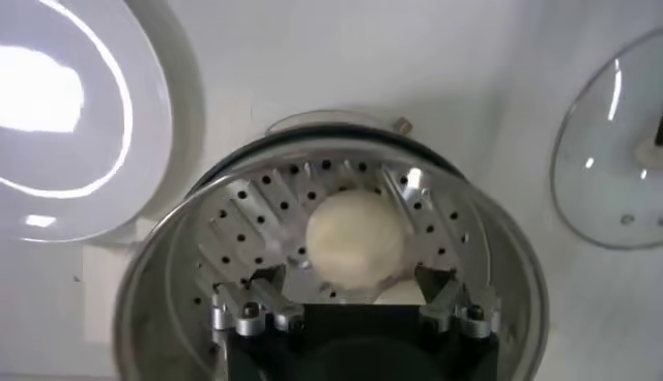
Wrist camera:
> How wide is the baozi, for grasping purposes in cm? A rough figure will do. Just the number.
7
